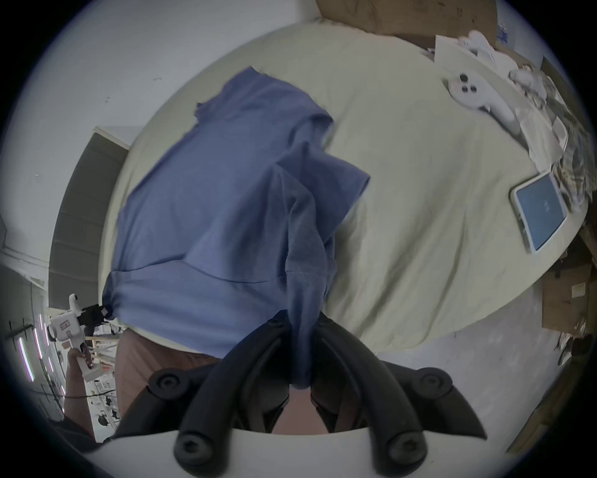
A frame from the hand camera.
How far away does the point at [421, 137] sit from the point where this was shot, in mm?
142 millimeters.
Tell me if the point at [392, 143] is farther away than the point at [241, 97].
No.
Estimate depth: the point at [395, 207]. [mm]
141 millimeters.
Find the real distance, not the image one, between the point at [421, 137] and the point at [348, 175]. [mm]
103 millimeters.
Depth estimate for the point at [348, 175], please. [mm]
158 millimeters.
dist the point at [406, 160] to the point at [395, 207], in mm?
55 millimeters.
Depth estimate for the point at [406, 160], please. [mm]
144 millimeters.
